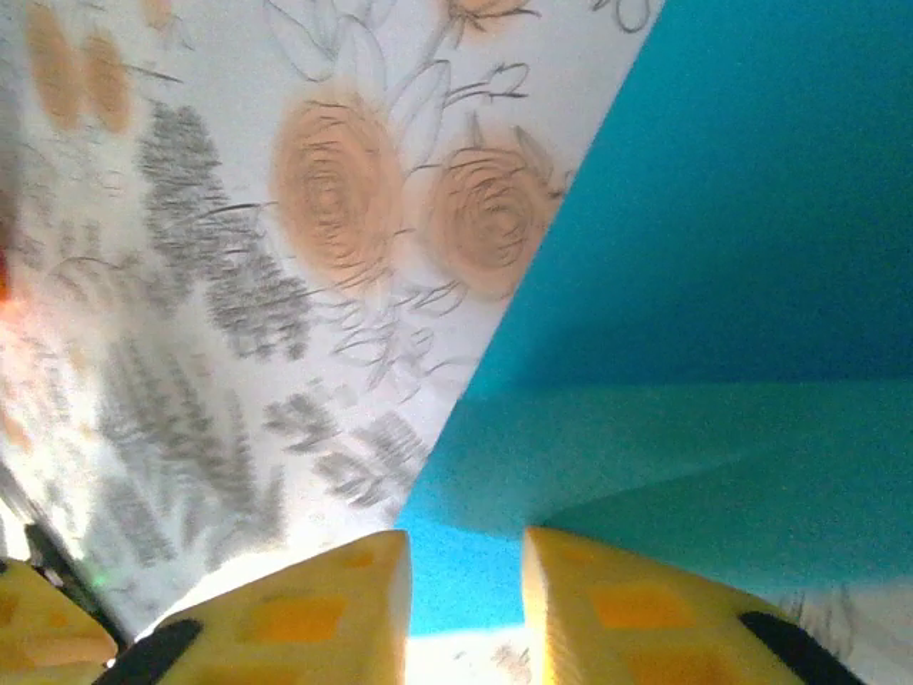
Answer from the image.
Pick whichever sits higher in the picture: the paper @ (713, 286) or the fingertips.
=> the paper @ (713, 286)
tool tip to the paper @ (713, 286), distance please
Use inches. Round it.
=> 2
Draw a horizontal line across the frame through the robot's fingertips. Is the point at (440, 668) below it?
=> yes
